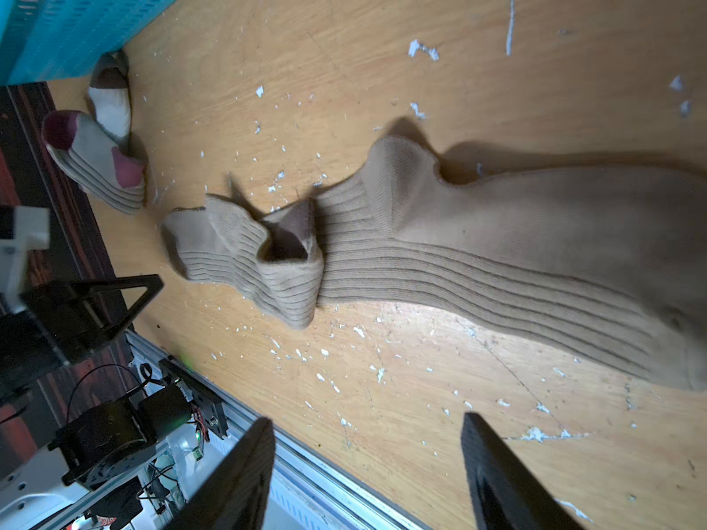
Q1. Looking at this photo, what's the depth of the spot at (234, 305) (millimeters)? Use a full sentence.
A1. Looking through the camera, the spot at (234, 305) is about 317 mm away.

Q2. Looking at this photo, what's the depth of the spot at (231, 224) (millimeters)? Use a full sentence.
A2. Looking through the camera, the spot at (231, 224) is about 259 mm away.

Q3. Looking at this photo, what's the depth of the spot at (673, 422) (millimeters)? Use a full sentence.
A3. Looking through the camera, the spot at (673, 422) is about 118 mm away.

